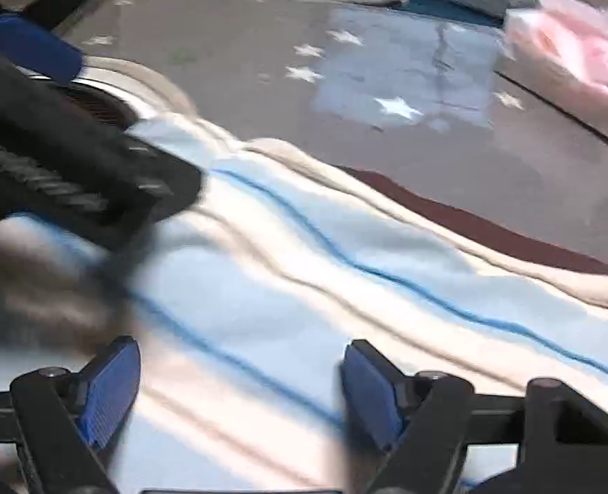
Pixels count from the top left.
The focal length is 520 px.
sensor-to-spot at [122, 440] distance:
0.15 m
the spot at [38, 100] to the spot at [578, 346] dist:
0.21 m
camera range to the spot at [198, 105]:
0.31 m
